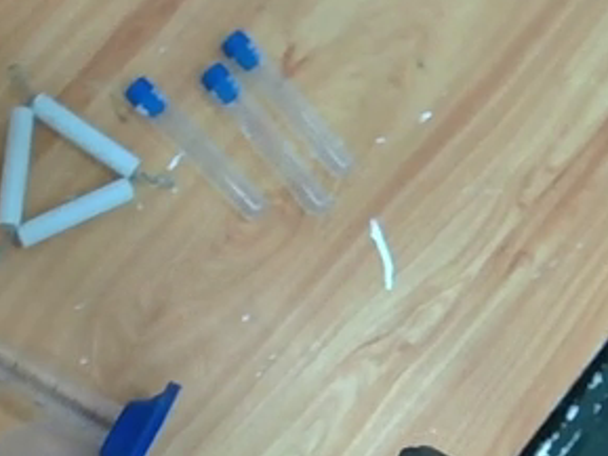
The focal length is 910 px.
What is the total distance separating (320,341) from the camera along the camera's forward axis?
1.394ft

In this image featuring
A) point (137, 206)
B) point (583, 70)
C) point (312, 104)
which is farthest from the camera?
point (583, 70)

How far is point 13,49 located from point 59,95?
3.0 cm

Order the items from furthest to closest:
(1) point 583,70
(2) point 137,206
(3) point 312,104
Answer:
(1) point 583,70 > (3) point 312,104 > (2) point 137,206

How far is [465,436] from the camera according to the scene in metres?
0.44

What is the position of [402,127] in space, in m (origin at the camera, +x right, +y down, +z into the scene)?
(0.045, -0.047, 0.460)

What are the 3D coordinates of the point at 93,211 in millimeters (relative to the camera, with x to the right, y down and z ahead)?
(-93, -8, 398)

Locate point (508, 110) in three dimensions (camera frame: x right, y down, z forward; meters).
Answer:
(0.096, -0.056, 0.479)

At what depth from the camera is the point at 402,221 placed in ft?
1.48

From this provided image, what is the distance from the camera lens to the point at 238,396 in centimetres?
40.8

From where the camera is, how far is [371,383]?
428 millimetres

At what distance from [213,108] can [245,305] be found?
0.307ft

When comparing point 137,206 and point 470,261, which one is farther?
point 470,261

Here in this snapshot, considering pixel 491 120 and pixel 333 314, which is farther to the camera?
pixel 491 120

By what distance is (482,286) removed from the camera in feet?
1.49

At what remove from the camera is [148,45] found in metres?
0.43

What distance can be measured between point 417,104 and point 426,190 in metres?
0.04

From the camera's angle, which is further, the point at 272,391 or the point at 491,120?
the point at 491,120

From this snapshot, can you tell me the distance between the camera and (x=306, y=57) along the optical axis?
0.45 meters

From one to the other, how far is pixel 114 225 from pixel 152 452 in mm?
104

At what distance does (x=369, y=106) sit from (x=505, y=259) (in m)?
0.10

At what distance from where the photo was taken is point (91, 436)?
1.256ft

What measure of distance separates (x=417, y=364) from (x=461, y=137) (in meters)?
0.11
